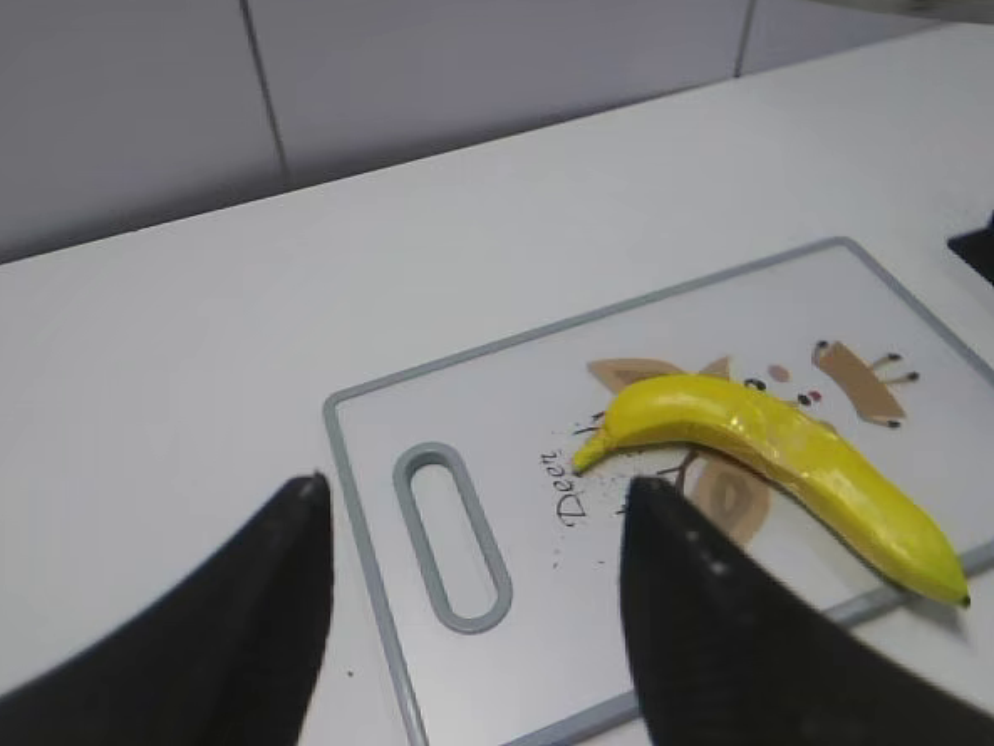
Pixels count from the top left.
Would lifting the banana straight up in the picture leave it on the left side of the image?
No

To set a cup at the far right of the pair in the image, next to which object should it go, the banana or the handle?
The banana

